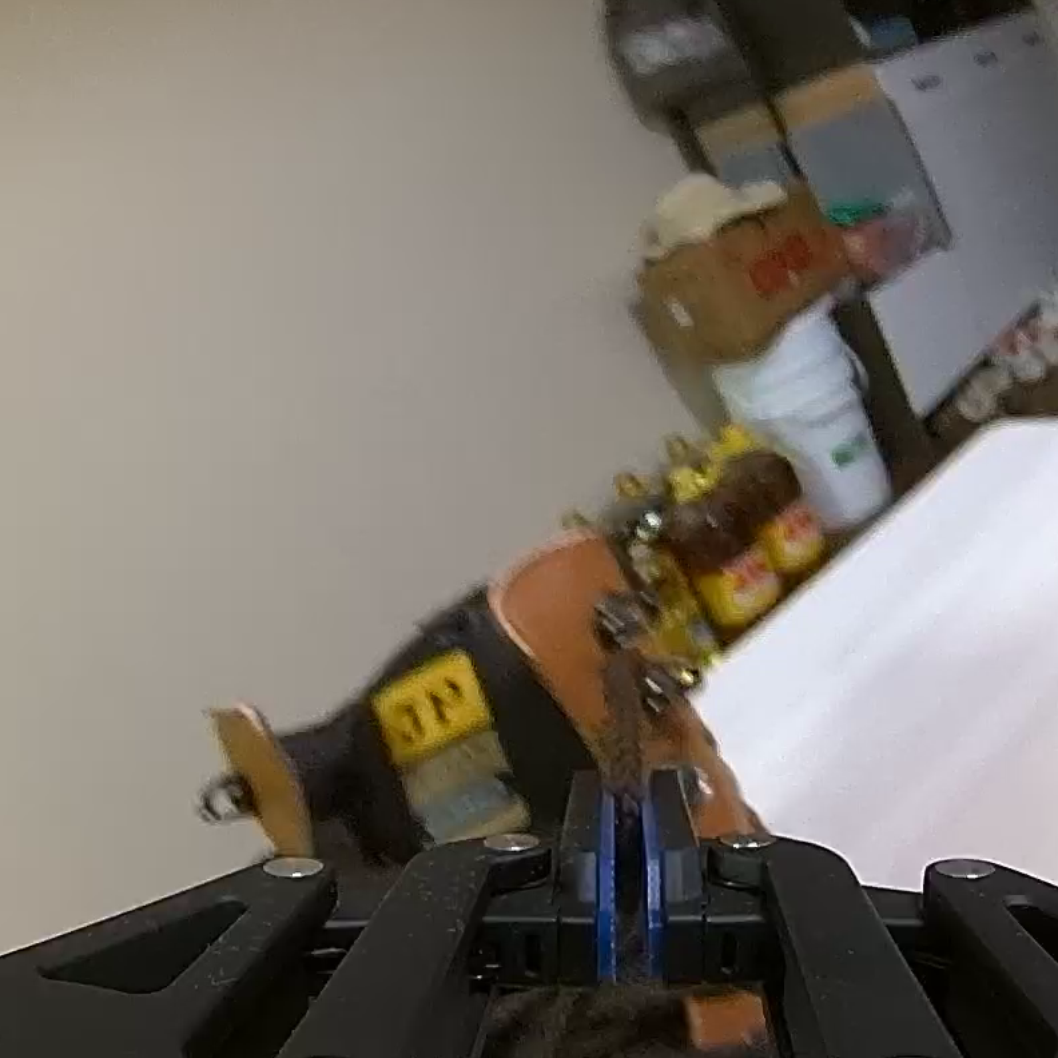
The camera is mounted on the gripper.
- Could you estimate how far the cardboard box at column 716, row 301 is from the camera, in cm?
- 205.9 centimeters
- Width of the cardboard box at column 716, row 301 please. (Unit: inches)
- 9.9 inches
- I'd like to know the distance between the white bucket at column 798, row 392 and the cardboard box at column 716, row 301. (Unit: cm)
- 26.2 centimeters
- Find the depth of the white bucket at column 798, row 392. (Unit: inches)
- 83.3 inches
